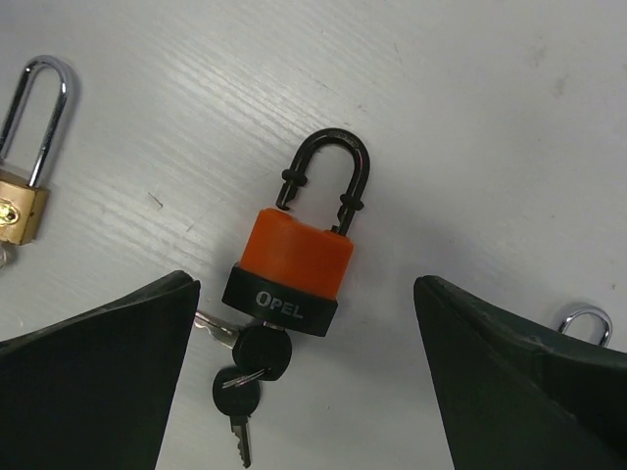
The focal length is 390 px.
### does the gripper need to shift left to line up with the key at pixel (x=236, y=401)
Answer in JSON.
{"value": true}

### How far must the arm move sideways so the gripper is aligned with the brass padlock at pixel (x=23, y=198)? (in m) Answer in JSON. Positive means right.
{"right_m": -0.119}

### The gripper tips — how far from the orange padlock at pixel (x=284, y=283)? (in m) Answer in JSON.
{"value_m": 0.009}

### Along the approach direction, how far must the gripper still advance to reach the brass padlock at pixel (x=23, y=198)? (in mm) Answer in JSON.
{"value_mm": 32}

